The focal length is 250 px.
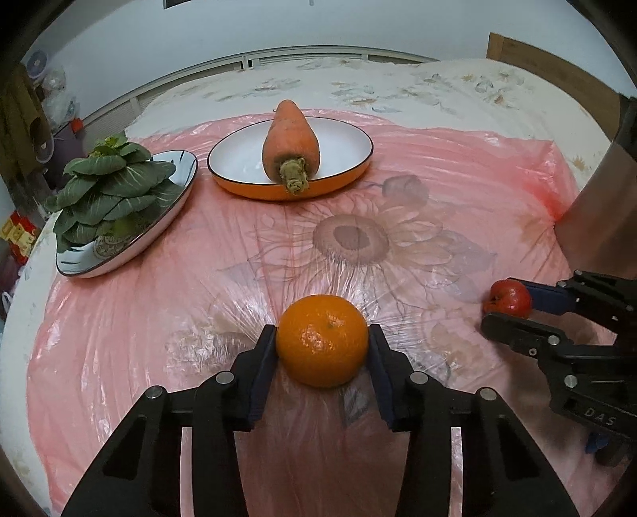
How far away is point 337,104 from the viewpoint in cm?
35.4

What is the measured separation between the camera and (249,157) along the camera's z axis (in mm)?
225

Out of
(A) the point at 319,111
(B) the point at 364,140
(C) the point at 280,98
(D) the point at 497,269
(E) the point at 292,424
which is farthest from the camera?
(C) the point at 280,98

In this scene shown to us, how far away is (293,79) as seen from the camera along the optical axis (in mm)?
548

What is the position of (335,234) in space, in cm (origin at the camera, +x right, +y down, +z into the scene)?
(1.1, -2.4, 16.8)

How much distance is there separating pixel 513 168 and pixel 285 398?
0.373 meters

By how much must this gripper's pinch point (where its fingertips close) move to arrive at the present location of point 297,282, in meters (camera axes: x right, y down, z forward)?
(-0.013, -0.027, 0.012)

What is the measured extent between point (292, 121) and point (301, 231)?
0.122 m

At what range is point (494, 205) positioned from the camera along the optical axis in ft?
0.632

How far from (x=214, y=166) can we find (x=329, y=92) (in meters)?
0.377

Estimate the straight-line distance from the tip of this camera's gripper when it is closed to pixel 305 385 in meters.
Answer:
0.032

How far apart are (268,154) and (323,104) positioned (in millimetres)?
274

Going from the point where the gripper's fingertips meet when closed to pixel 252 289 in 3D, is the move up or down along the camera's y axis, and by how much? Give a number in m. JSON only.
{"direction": "up", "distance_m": 0.023}

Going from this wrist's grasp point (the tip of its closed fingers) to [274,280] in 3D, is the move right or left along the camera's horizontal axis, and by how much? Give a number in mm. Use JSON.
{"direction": "left", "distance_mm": 26}

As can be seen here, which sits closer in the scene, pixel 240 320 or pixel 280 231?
pixel 240 320

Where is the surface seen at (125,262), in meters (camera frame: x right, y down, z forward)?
(-0.152, -0.005, 0.147)

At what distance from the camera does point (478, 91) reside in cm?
55.6

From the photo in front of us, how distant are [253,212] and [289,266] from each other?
0.208 feet

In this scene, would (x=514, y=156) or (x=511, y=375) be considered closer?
(x=511, y=375)

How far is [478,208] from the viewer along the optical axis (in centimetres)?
18.7

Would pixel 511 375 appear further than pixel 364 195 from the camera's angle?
No

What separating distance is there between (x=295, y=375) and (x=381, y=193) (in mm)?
163

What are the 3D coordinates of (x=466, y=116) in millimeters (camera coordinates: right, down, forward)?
(327, -341, 396)

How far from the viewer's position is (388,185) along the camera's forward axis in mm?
207

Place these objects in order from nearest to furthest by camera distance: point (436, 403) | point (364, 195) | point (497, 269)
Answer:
point (436, 403) → point (497, 269) → point (364, 195)

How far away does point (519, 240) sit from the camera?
16.6 cm

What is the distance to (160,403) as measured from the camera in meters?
0.058
